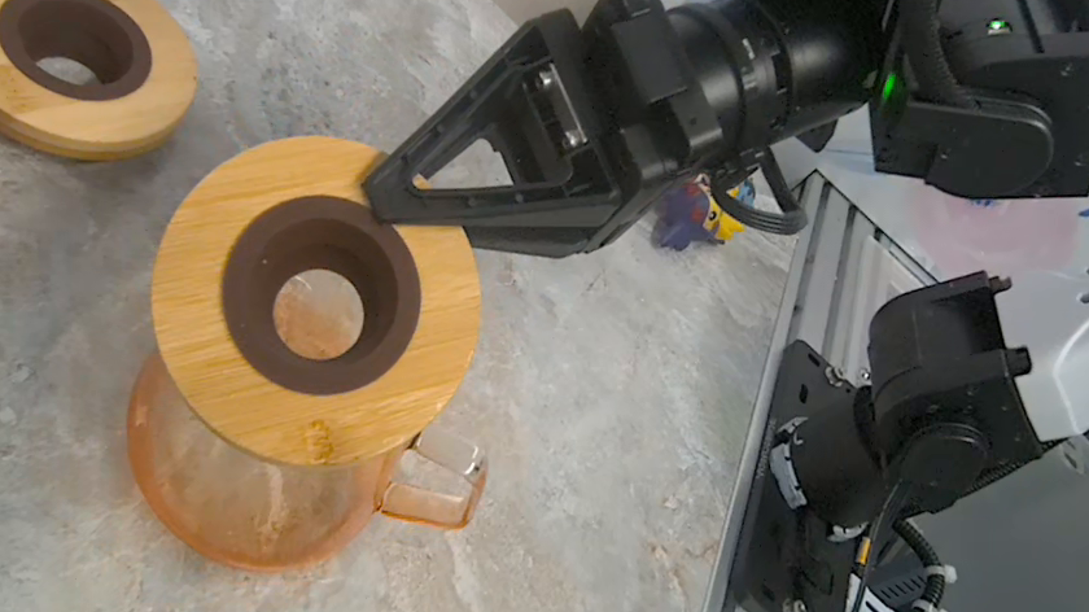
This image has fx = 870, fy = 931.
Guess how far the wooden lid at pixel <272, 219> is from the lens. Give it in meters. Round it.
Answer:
0.28
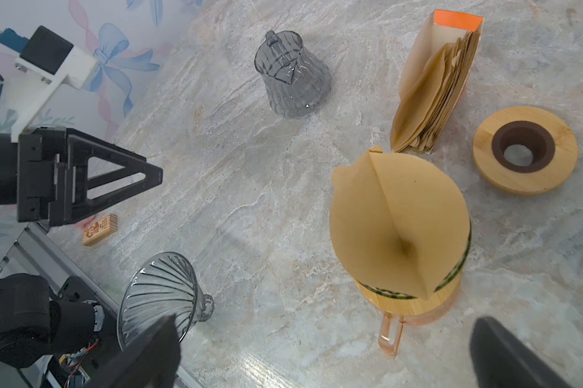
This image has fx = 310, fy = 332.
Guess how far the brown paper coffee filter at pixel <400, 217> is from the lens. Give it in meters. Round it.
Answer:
0.26
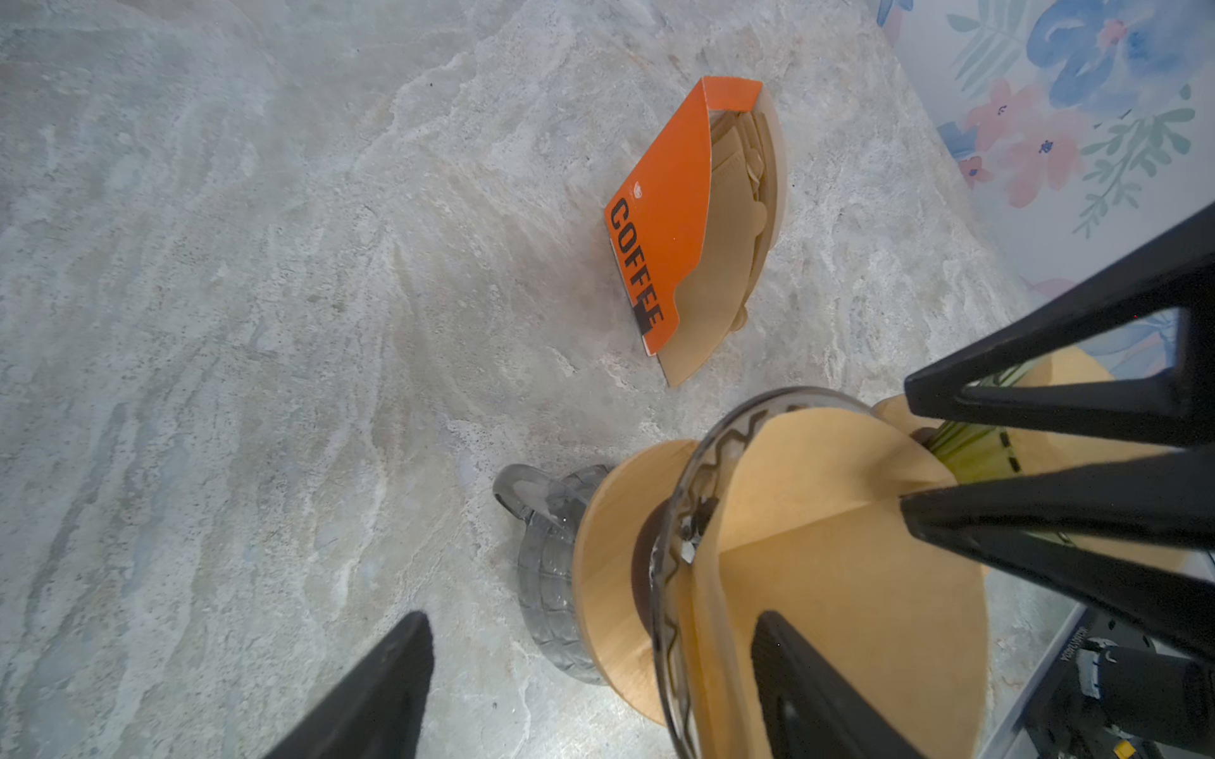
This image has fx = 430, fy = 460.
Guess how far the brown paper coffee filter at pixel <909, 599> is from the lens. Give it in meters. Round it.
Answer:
0.13
